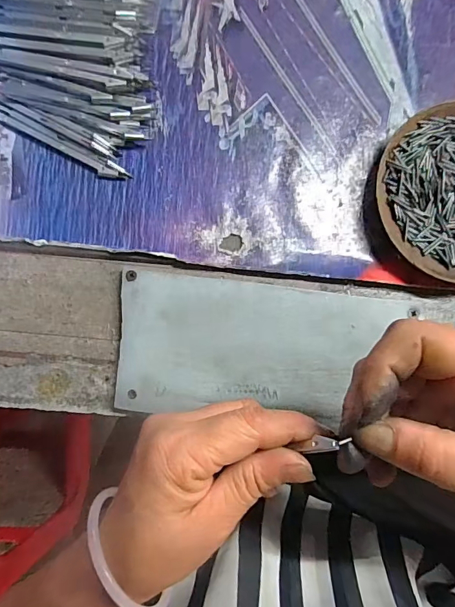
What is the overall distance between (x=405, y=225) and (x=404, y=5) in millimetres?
156

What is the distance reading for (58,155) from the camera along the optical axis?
0.946 feet

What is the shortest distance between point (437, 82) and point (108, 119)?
0.747ft

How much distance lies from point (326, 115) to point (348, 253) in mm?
97

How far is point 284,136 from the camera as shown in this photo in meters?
0.301

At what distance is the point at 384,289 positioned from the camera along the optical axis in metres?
0.296

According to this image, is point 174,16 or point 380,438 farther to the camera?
point 174,16

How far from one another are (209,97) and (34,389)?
0.230 m

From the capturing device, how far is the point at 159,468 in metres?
0.176

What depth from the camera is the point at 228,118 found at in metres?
0.300

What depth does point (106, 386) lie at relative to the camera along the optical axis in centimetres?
27.4

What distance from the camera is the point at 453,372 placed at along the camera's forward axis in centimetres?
16.9

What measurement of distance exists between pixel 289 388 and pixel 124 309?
0.121m

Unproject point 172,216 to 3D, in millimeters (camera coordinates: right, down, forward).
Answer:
(-38, -57, 289)

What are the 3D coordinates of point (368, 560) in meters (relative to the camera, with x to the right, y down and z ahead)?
(0.103, 0.190, 0.295)

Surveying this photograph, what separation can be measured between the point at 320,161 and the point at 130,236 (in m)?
0.140

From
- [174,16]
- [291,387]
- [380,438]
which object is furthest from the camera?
[174,16]

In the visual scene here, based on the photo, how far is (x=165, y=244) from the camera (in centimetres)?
28.5

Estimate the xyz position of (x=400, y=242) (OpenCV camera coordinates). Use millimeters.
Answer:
(112, -38, 282)

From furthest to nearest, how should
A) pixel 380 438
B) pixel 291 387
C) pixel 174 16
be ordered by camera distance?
pixel 174 16 → pixel 291 387 → pixel 380 438

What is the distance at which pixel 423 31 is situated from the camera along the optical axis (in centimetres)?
31.5

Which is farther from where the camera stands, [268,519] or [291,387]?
[268,519]

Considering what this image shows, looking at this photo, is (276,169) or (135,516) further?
(276,169)
